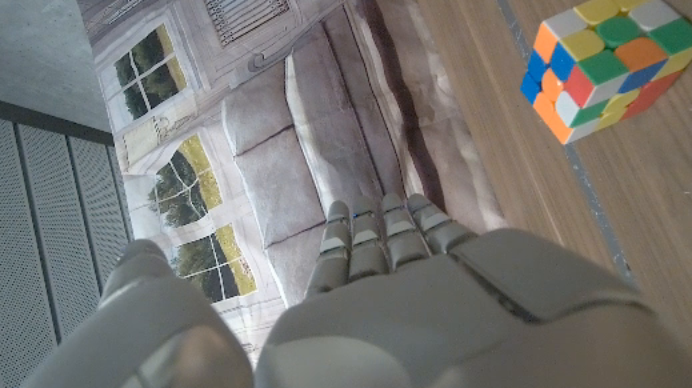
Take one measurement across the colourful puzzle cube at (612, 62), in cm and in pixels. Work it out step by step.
Actual size: about 7.2 cm
Edge pixels: (585, 3), (636, 113)
Size in the image = sqrt((636 - 585)^2 + (113 - 3)^2) = 121 px
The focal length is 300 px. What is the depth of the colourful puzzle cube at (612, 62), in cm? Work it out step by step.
Distance from the camera = focal length * actual size / size in the image = 300 * 7.2 / 121 = 17.9 cm
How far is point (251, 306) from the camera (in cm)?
64.6
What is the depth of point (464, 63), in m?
0.474
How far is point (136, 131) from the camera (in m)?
0.771
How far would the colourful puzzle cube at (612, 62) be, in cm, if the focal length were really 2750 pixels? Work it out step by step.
Distance from the camera = focal length * actual size / size in the image = 2750 * 7.2 / 121 = 163.6 cm
